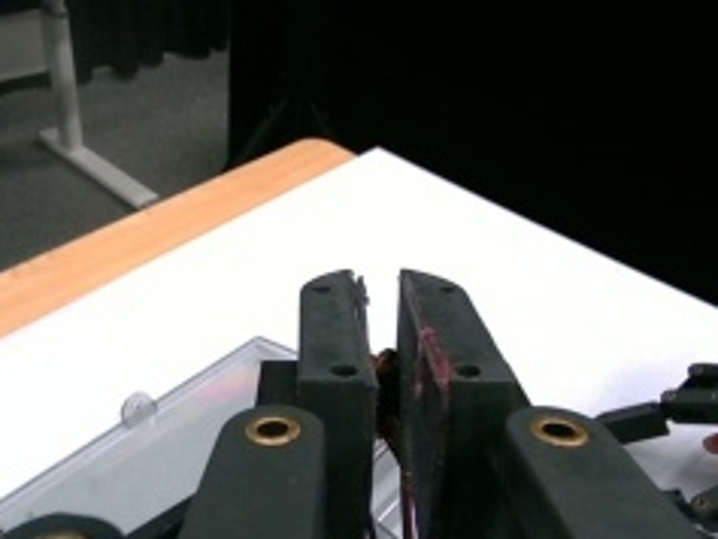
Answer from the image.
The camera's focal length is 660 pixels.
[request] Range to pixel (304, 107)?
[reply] 1.294 metres
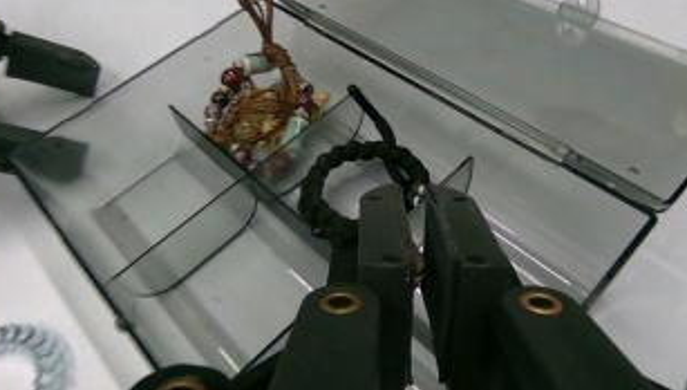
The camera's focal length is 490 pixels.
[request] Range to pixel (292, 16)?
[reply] 0.210 metres
